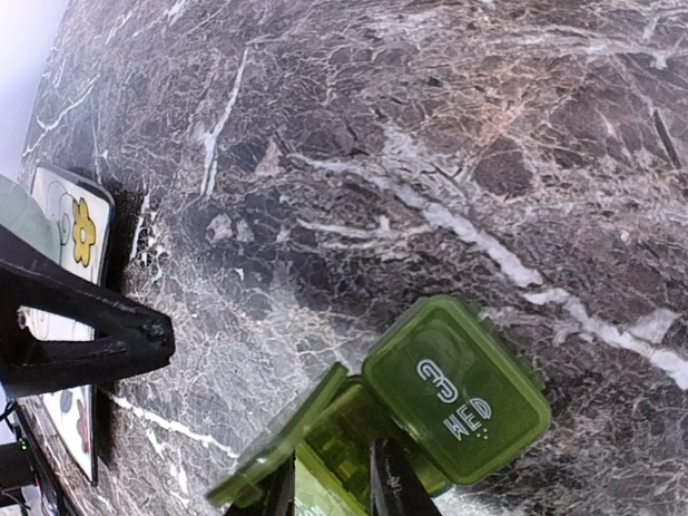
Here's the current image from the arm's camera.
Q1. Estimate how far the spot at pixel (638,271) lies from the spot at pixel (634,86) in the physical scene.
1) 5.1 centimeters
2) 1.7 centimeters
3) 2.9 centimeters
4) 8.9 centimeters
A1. 1) 5.1 centimeters

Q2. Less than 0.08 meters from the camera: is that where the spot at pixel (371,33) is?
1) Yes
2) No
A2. 2) No

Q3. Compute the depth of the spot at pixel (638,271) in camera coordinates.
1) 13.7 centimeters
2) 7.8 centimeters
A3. 2) 7.8 centimeters

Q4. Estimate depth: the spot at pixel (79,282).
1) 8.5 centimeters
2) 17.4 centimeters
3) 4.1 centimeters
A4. 1) 8.5 centimeters

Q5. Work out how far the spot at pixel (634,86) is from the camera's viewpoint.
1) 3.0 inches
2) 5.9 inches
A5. 1) 3.0 inches

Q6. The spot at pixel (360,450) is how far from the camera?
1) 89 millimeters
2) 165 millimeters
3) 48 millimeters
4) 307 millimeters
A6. 1) 89 millimeters

